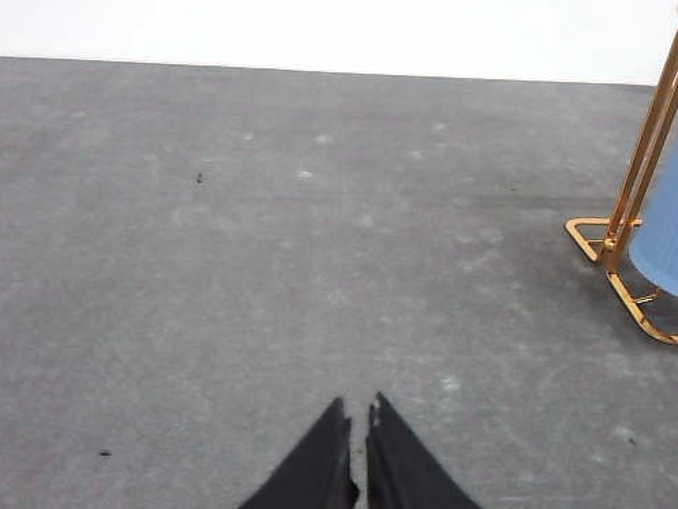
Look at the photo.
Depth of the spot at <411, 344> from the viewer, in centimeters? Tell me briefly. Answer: Depth: 31.3 cm.
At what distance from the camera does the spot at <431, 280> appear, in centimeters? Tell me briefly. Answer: Approximately 36.3 cm.
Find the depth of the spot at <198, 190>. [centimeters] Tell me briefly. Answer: I'd estimate 44.4 cm.
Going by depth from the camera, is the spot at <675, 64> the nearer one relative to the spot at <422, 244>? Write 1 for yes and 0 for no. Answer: 1
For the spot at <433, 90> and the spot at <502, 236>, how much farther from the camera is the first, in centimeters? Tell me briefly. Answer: The gap is 25.8 cm.
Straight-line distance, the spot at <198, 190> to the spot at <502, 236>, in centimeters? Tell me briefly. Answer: Looks like 21.4 cm.
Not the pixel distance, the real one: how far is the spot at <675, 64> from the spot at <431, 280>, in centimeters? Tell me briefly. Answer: 16.8 cm
